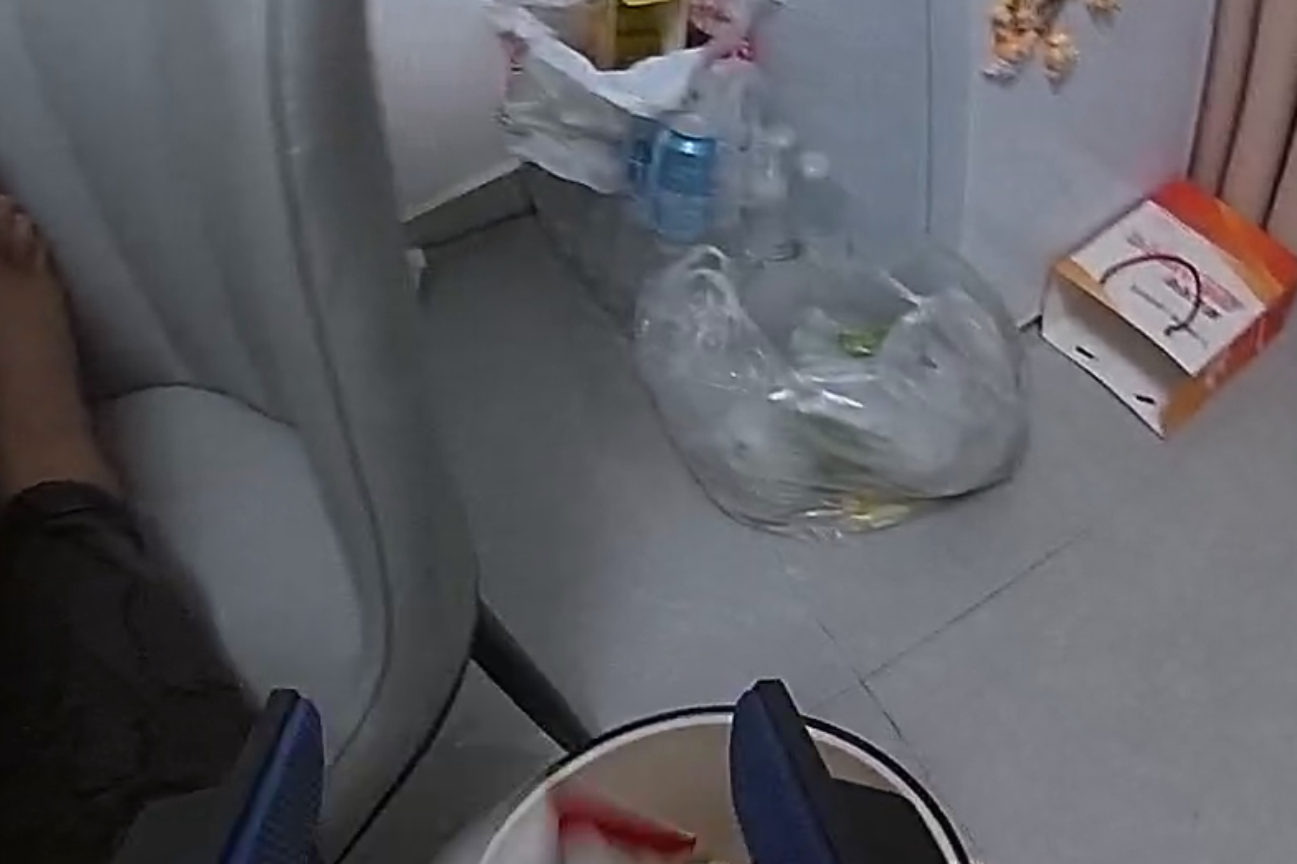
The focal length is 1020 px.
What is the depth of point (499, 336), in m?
1.259
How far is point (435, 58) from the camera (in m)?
1.183
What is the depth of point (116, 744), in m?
0.397
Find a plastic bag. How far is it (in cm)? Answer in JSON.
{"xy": [835, 395], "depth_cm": 86.0}
